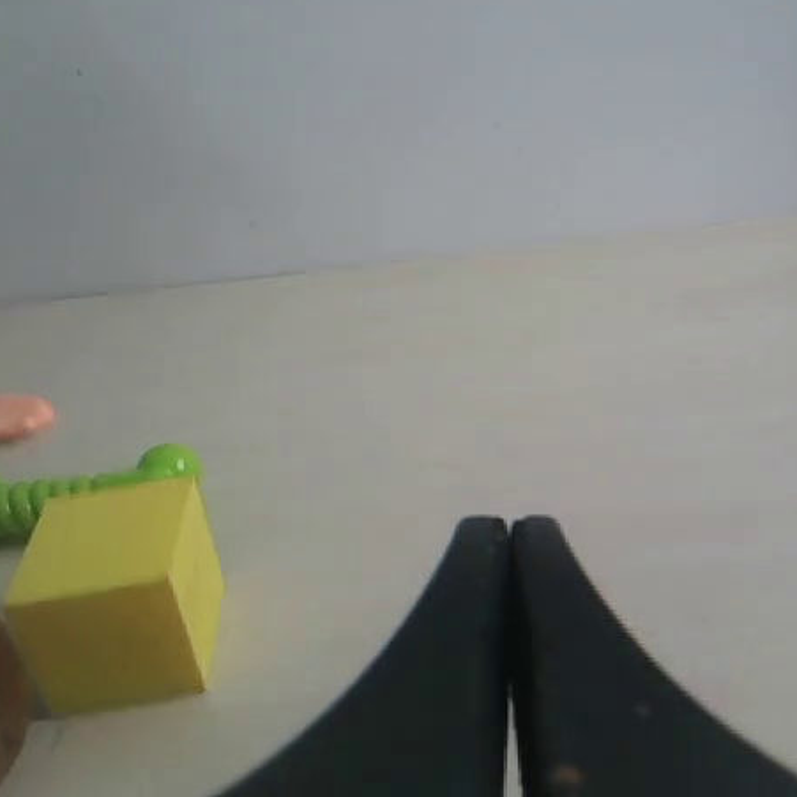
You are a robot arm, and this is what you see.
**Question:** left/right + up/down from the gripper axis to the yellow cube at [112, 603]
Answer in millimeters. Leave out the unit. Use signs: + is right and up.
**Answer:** -144, -133

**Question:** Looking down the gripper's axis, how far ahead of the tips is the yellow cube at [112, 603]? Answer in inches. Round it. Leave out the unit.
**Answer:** 7

